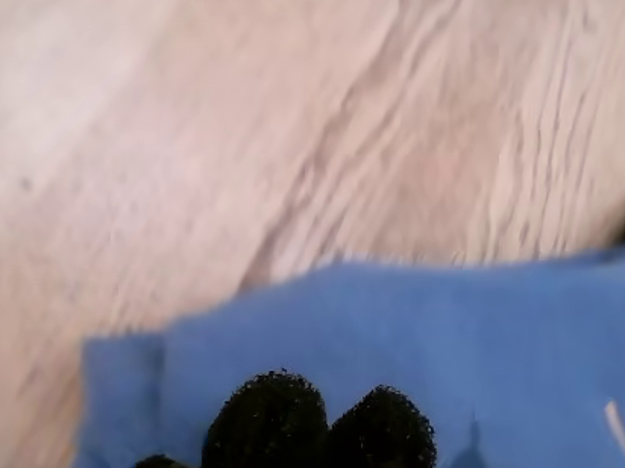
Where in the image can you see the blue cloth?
[504, 333]

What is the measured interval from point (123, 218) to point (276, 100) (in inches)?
2.65

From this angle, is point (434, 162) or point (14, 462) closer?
point (14, 462)

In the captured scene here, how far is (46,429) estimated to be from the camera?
0.145 m

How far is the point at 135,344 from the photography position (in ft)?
0.492

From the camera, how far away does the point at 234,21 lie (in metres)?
0.184

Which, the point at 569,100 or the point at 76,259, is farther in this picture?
the point at 569,100

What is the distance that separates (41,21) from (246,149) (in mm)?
73

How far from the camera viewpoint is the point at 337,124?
19.3 centimetres

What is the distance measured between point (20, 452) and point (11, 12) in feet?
0.416

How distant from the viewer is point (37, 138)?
0.154 meters

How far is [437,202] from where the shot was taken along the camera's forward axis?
205 mm

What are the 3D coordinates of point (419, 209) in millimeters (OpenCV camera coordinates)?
(41, -9, 201)

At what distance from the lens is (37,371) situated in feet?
0.478

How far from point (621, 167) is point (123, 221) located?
0.733ft

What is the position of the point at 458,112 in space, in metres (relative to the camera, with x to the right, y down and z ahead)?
(0.060, -0.050, 0.216)

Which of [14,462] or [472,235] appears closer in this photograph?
[14,462]

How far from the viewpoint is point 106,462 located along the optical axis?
0.140 metres
